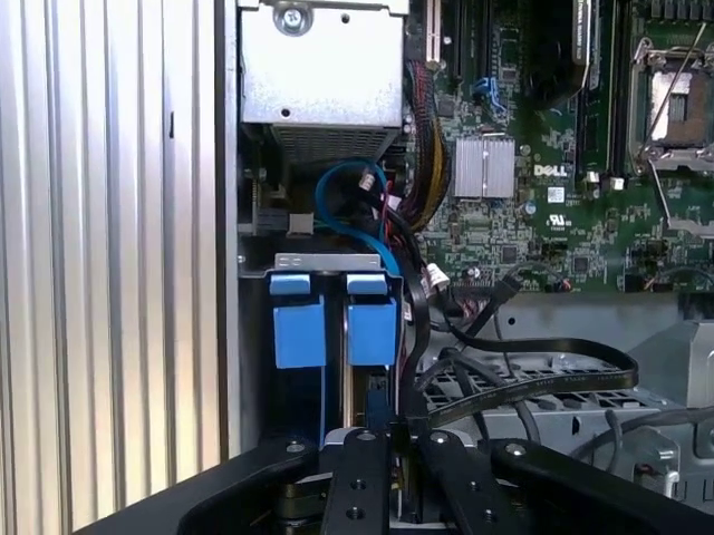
Where along the depth axis is the spot at (509, 198), counting from the camera? It's roughly 327 mm from the lens.
I'd like the distance from the camera to the spot at (529, 52). The spot at (529, 52) sits about 308 mm away.
Is the spot at (283, 20) set back farther from the camera than the spot at (533, 39)? Reply YES or NO. NO
In this image, is the spot at (542, 367) over 850 mm away from the camera? Reply YES or NO. NO
From this vantage point, how far off is the spot at (426, 206)? Maybe 258 mm.
